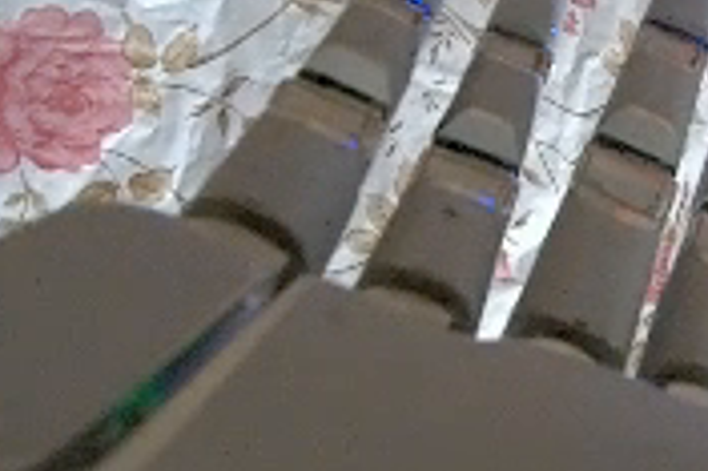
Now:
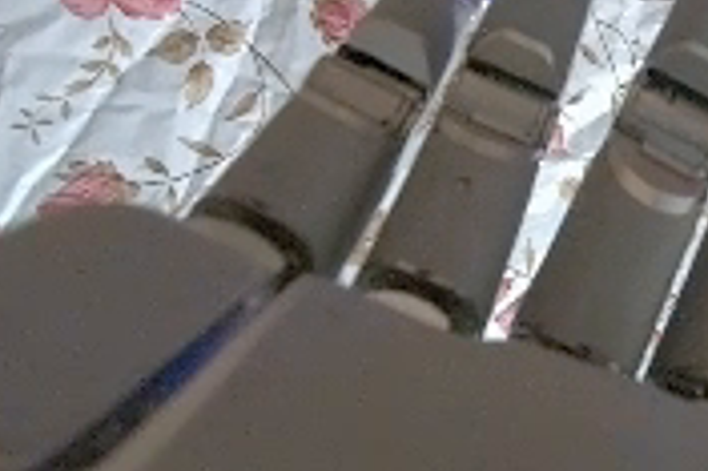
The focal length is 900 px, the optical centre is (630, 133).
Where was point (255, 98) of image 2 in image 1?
hidden
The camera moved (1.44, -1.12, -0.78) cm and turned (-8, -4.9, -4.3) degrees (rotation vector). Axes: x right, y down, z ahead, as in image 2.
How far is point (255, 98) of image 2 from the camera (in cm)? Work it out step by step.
In image 1: hidden, so can't triangulate
Estimated depth ≈ 52.7 cm
